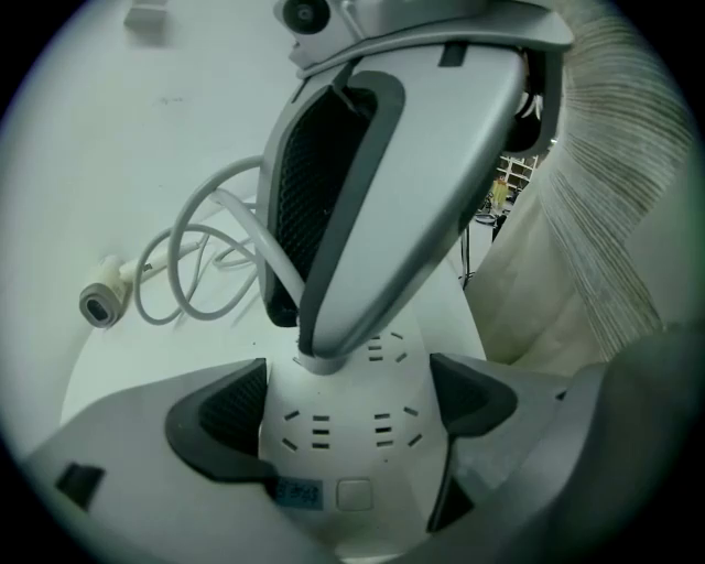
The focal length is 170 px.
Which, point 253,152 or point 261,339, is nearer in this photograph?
point 261,339

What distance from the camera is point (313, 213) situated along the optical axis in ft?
0.288

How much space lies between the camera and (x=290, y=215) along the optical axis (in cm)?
7.8

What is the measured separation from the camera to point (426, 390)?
0.065 metres

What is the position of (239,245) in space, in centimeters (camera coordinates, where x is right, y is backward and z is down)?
(-9.7, -12.6, -3.1)

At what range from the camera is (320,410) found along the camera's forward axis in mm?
70

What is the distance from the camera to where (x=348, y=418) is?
6.8cm

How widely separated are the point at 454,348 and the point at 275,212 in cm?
15.2

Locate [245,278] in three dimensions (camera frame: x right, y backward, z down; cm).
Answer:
(-12.7, -17.8, -0.3)

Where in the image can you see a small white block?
(147, 18)

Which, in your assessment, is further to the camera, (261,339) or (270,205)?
(261,339)

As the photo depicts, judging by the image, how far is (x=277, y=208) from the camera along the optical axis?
0.073 m

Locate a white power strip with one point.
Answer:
(354, 441)

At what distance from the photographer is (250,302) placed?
0.501 feet

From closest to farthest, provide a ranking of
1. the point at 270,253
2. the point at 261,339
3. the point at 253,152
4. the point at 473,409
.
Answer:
1. the point at 473,409
2. the point at 270,253
3. the point at 261,339
4. the point at 253,152

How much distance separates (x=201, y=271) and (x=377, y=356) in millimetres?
257

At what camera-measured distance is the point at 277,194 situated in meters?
0.073

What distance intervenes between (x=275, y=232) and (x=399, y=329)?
0.300 ft

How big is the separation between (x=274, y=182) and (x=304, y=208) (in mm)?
21
